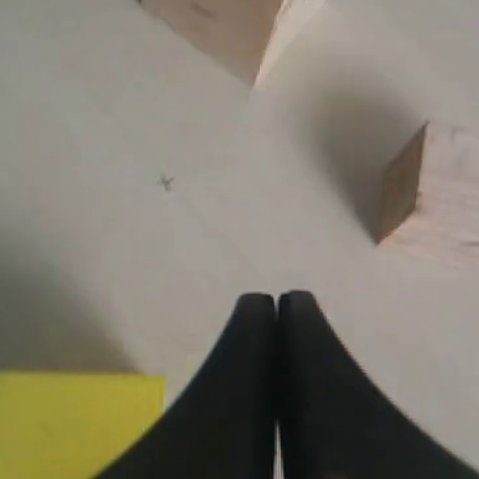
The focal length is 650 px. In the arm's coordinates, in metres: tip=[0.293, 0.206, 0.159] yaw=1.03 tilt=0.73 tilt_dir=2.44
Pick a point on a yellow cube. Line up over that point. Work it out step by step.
Yellow cube: pixel (55, 428)
Spot straight below the gripper: (201, 378)
Gap right in the image ≈ -0.053 m
Gap up in the image ≈ -0.019 m
Image right, in the arm's axes = (cos(yaw), sin(yaw)) = (cos(1.03), sin(1.03)) = (0.515, 0.857)
Image up, in the arm's axes = (-sin(yaw), cos(yaw)) = (-0.857, 0.515)
Move = gap right × image right + gap up × image up = -0.053 × (0.515, 0.857) + (-0.019) × (-0.857, 0.515) = (-0.011, -0.055) m
Goal = tip + move = (0.293, 0.206) + (-0.011, -0.055) = (0.282, 0.151) m
Distance to move = √((-0.011)² + (-0.055)²) = 0.056 m
Already lined up (within 0.02 m)? 0.056 ≥ 0.02, so no
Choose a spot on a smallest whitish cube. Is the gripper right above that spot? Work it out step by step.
Smallest whitish cube: pixel (452, 185)
Spot straight below the gripper: (201, 378)
Gap right in the image ≈ 0.110 m
Gap up in the image ≈ 0.086 m
Image right, in the arm's axes = (cos(yaw), sin(yaw)) = (cos(1.03), sin(1.03)) = (0.515, 0.857)
Image up, in the arm's axes = (-sin(yaw), cos(yaw)) = (-0.857, 0.515)
Move = gap right × image right + gap up × image up = 0.110 × (0.515, 0.857) + 0.086 × (-0.857, 0.515) = (-0.017, 0.139) m
Goal = tip + move = (0.293, 0.206) + (-0.017, 0.139) = (0.276, 0.345) m
Distance to move = √((-0.017)² + 0.139²) = 0.140 m
Lined up (within 0.02 m)? 0.140 ≥ 0.02, so no
